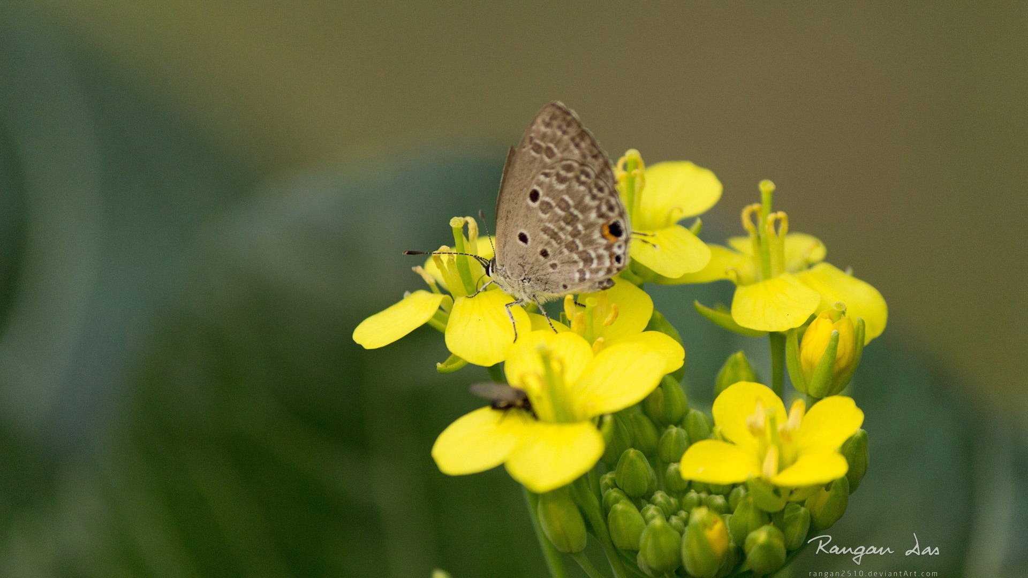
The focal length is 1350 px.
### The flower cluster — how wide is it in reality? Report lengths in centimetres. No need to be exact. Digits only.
4

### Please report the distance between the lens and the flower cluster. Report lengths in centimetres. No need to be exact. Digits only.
9

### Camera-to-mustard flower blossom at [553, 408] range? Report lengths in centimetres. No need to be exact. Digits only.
9

